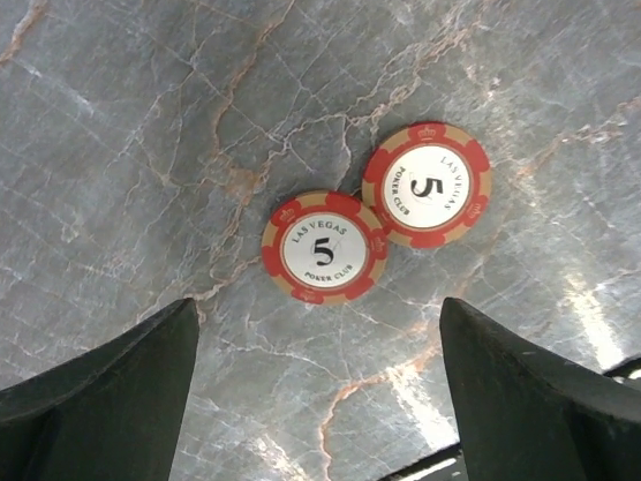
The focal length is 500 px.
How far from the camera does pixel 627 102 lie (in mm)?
146

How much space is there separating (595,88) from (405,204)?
2.52 inches

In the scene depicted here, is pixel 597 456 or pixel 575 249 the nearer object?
pixel 597 456

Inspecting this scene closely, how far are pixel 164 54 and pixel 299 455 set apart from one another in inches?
6.09

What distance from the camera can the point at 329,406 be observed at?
189 mm

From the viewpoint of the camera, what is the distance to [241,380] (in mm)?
183

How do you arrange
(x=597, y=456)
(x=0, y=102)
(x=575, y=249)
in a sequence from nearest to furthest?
(x=597, y=456) < (x=0, y=102) < (x=575, y=249)

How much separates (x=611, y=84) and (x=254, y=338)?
0.138 meters

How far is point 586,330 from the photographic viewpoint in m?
0.179

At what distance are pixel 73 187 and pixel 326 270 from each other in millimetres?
82

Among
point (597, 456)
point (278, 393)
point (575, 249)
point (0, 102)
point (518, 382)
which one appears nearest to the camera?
point (597, 456)

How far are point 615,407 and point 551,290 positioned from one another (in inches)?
4.32

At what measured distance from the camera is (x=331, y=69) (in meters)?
0.140

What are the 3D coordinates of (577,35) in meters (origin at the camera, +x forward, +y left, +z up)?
(0.138, -0.071, 0.057)

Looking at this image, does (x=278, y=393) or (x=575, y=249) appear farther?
(x=278, y=393)

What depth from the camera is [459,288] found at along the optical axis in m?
0.170

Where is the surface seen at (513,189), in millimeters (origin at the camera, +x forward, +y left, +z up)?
(156, -61, 16)

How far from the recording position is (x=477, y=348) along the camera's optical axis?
11.2cm

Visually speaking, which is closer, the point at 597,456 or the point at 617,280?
the point at 597,456

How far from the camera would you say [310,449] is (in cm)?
19.8

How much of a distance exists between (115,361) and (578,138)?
0.140 m

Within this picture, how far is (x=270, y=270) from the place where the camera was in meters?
0.162

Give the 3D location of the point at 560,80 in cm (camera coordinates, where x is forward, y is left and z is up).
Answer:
(14.3, -6.9, 4.6)
